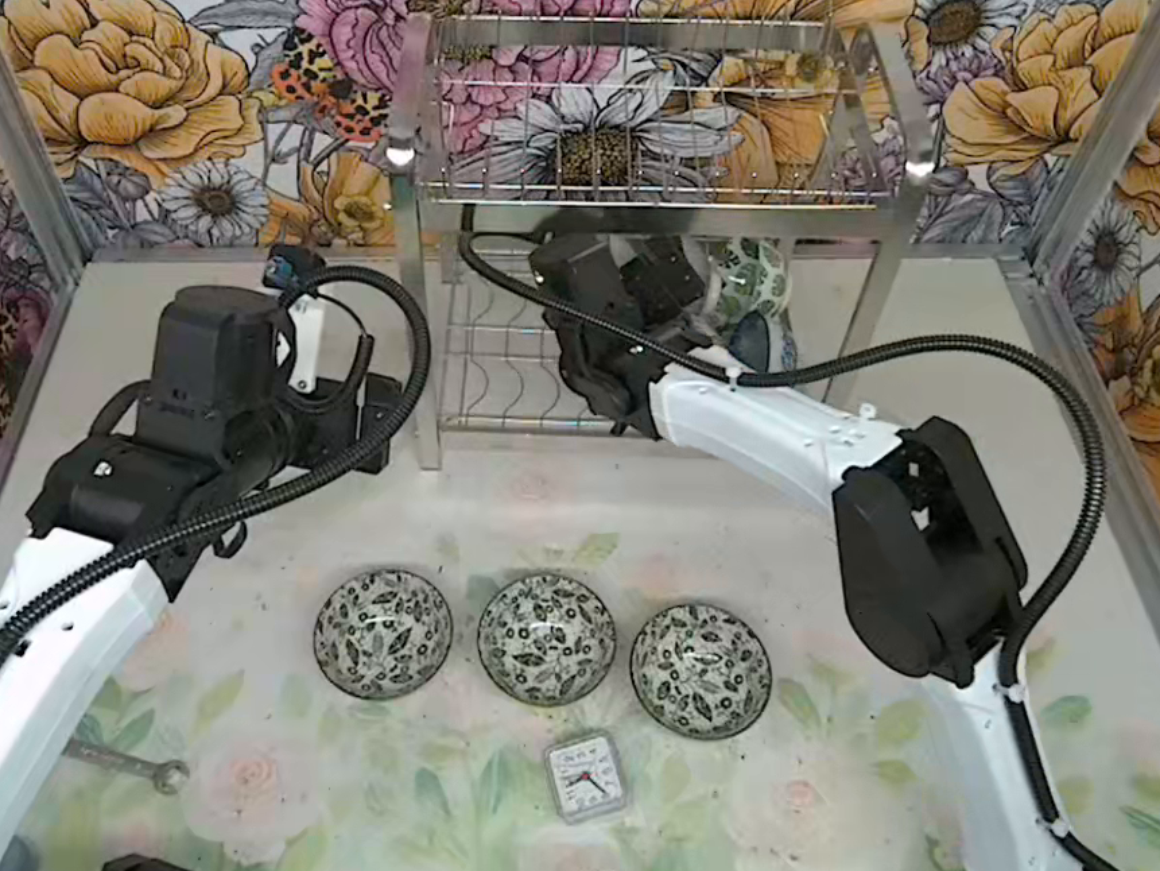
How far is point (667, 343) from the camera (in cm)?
75.3
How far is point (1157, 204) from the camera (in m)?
1.08
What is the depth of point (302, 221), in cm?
123.2
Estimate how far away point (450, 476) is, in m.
1.04
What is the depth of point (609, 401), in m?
0.75
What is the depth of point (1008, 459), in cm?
105.5
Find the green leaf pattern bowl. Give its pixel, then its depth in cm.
(744, 271), 114.1 cm
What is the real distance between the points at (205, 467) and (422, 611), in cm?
42.5
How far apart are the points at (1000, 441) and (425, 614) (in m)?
0.62
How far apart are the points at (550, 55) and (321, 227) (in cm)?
36.1
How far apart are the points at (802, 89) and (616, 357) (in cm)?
49.9
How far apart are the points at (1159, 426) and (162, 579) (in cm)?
102.6
